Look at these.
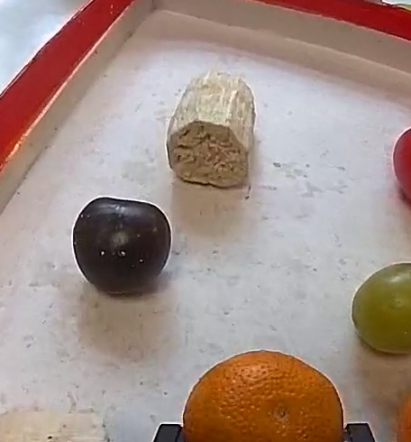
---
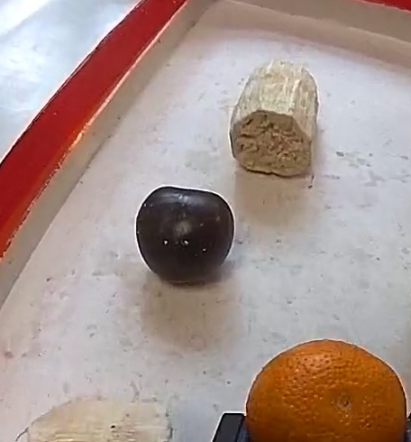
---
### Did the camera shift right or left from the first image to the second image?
left

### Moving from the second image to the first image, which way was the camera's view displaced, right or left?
right

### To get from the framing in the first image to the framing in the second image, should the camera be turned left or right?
left

